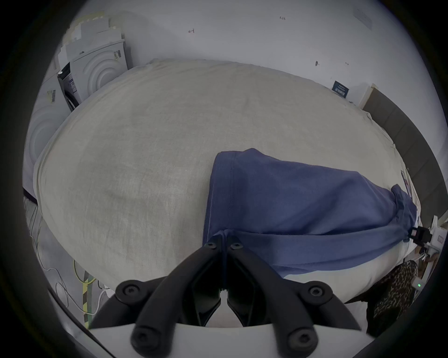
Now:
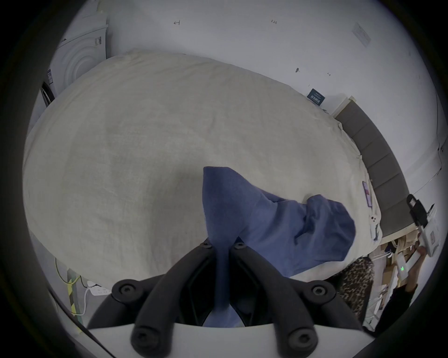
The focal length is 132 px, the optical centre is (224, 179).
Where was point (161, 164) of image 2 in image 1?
[192, 136]
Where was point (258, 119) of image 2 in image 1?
[292, 102]
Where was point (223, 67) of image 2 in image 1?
[245, 65]
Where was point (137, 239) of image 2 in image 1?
[152, 221]
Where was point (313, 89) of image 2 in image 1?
[336, 82]
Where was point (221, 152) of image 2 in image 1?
[261, 126]
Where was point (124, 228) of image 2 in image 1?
[138, 207]
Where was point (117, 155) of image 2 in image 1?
[142, 132]
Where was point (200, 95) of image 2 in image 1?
[229, 83]
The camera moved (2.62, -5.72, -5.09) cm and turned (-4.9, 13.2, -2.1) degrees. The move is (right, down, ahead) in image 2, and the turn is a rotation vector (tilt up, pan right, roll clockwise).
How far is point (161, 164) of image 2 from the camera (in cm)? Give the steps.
Match in image 1: (192, 136)
Lens distortion: too large to triangulate
Depth by eye ~ 22.1 cm
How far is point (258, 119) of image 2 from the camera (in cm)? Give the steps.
Match in image 1: (292, 102)
Lens distortion: too large to triangulate
Depth by eye ~ 37.3 cm
